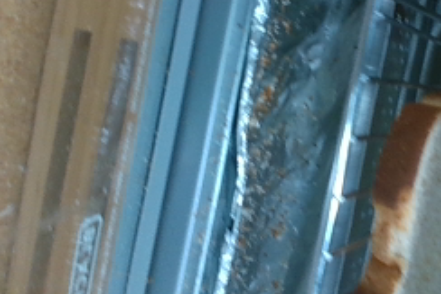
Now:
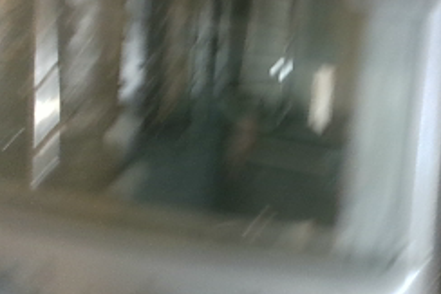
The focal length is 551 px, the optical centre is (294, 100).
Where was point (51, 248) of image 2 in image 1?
out of view
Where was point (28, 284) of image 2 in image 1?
out of view
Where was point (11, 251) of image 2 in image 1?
out of view
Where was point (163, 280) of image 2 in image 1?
out of view
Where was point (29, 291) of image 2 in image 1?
out of view
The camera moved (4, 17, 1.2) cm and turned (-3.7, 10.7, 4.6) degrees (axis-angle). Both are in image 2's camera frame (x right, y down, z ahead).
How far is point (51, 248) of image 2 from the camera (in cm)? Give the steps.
In image 1: out of view, so can't triangulate
Depth by eye ≈ 16.5 cm
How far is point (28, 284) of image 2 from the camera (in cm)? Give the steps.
In image 1: out of view, so can't triangulate
Depth by eye ≈ 16.8 cm
